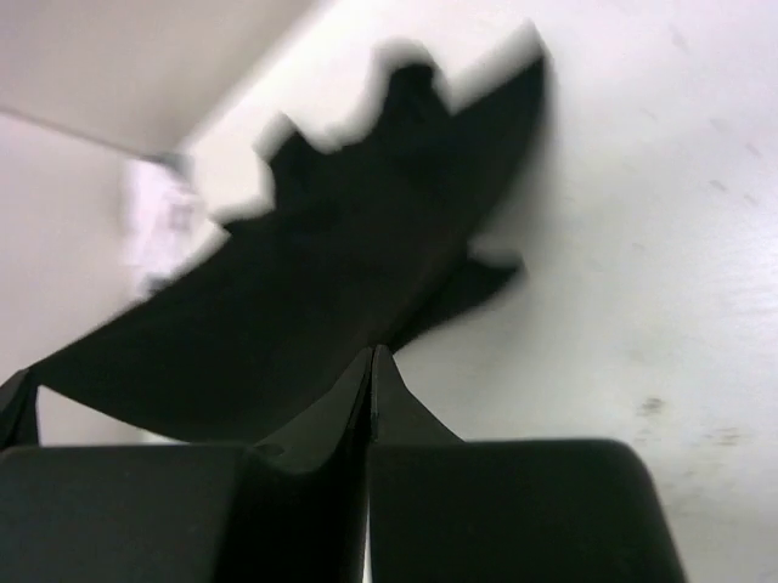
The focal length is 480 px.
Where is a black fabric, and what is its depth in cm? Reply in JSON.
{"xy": [317, 279], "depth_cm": 40.3}
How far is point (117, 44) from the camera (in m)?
0.586
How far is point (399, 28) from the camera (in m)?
0.406
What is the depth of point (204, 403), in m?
0.379
